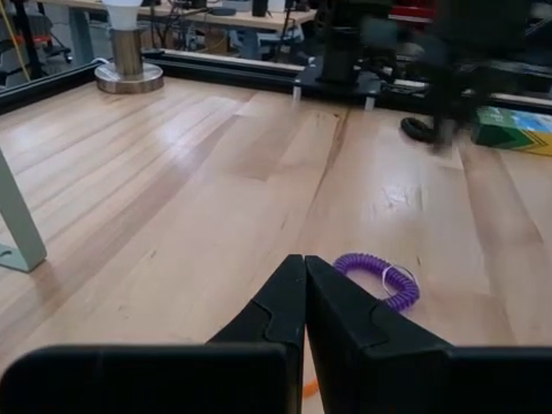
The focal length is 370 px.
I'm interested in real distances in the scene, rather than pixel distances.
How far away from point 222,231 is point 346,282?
0.660ft

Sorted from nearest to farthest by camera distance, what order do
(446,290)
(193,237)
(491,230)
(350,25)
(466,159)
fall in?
(446,290) < (193,237) < (491,230) < (466,159) < (350,25)

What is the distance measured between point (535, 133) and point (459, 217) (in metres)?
0.21

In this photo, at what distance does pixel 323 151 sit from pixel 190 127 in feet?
0.53

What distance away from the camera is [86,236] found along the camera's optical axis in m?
0.26

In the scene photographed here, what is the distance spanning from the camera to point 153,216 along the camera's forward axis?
11.35 inches

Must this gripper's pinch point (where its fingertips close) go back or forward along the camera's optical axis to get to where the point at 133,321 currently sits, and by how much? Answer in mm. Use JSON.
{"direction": "forward", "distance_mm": 95}

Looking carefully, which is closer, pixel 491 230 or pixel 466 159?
pixel 491 230

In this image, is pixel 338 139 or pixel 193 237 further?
pixel 338 139

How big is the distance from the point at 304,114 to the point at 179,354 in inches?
19.16

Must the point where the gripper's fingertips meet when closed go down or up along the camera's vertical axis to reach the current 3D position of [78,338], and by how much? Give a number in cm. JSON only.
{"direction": "down", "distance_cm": 5.0}

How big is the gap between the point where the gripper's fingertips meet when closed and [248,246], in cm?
15.8

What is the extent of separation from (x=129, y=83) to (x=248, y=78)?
178 millimetres

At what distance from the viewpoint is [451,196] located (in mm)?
343

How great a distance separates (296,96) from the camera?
1.800 feet

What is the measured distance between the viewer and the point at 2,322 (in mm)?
198

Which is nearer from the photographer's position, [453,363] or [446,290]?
[453,363]

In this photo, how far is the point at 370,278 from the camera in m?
0.24

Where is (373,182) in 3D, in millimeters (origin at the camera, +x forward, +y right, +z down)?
(357, 92, -23)

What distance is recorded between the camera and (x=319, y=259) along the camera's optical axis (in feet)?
0.34

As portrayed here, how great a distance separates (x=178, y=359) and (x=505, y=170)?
0.44 meters

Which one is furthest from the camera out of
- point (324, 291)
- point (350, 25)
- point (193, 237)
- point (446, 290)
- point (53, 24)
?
point (53, 24)

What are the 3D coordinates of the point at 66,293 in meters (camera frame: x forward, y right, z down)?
(0.218, -0.125, 0.052)

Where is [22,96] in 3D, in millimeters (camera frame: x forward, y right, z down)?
(464, -322, -141)

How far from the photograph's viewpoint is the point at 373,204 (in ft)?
1.06

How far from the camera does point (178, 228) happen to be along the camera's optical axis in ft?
0.91

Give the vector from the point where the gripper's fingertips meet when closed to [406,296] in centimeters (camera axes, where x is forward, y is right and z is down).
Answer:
(12.1, 7.2, 3.5)
